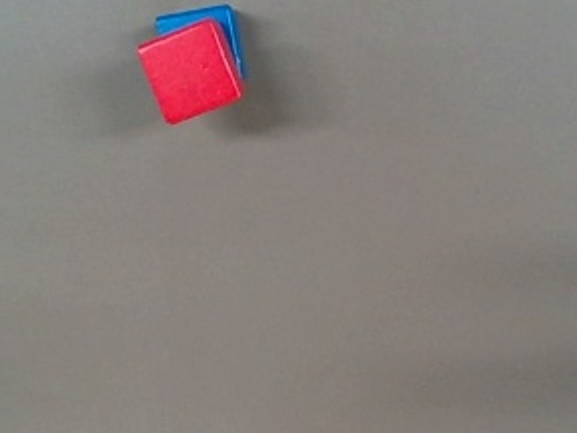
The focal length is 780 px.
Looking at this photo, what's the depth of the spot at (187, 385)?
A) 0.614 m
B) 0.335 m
A
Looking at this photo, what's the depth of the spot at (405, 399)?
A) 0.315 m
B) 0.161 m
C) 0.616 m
C
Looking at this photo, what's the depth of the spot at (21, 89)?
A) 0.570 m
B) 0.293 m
A
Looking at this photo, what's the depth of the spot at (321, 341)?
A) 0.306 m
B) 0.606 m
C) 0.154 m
B
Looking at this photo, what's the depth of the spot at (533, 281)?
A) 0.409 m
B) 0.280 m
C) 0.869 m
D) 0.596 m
D
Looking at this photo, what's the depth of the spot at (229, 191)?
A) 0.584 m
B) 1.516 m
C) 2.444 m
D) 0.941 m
A
